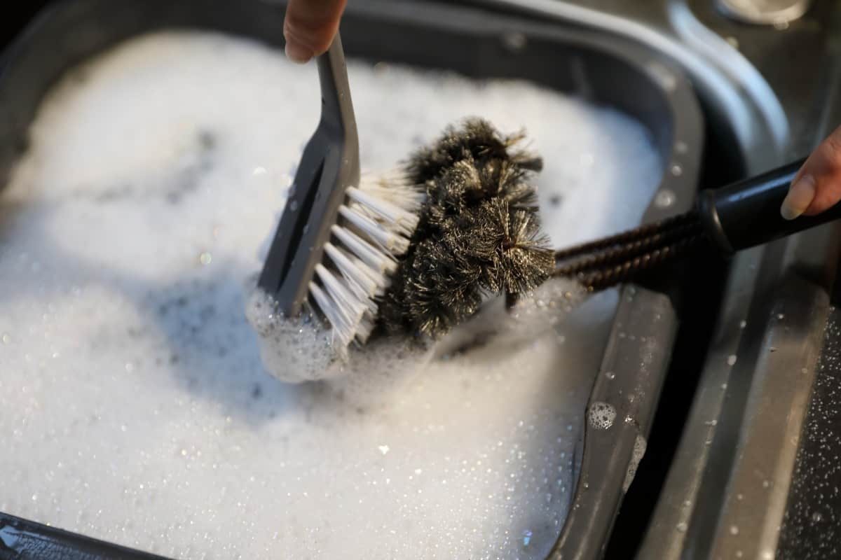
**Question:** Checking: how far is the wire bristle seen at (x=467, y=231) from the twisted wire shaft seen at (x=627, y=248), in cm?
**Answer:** 7.5 cm

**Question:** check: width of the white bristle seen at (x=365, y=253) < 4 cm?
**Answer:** Yes

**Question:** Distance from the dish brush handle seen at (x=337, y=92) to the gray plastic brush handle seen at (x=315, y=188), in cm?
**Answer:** 4.0 cm

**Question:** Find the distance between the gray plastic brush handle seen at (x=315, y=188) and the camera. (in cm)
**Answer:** 41.0 cm

